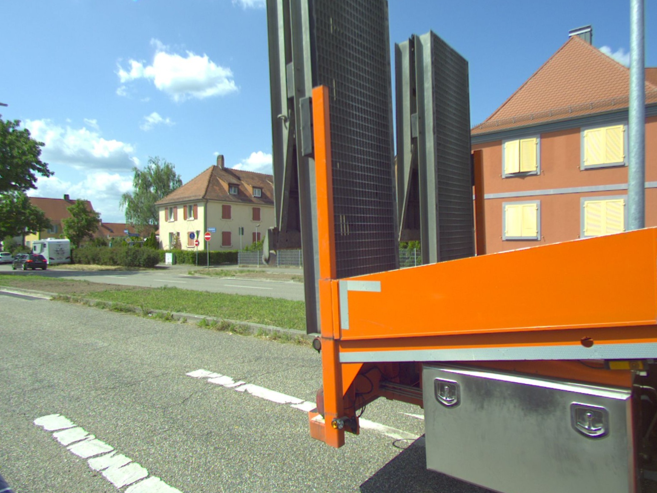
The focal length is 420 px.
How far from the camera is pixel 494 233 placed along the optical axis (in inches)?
171

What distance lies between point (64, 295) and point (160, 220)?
117 feet

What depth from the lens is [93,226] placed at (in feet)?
147

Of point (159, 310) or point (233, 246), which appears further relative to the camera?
point (233, 246)

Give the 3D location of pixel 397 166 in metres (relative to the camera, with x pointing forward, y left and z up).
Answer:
(40.62, -6.47, 7.38)

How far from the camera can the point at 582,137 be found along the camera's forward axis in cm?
1748

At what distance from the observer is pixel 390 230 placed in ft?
81.2

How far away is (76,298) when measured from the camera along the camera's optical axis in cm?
1163

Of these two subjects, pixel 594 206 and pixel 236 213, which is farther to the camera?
pixel 236 213

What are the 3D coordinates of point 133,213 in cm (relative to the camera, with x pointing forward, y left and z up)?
(5736, 2702, 449)

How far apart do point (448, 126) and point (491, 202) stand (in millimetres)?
953

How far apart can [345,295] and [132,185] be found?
164 ft

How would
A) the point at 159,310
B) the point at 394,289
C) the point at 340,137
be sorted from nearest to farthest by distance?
the point at 340,137
the point at 159,310
the point at 394,289

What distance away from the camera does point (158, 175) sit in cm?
5657

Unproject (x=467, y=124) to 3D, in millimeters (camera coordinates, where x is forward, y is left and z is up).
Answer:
(4046, -1296, 1110)

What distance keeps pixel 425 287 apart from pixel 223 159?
36986mm

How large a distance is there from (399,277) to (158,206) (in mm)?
34604

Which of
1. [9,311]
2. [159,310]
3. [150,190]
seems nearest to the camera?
[159,310]

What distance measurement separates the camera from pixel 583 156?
17.5 meters

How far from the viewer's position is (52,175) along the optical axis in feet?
92.0

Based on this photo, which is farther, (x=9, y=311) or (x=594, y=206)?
(x=594, y=206)

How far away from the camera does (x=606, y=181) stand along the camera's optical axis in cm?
1706

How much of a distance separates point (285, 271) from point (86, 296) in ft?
56.0
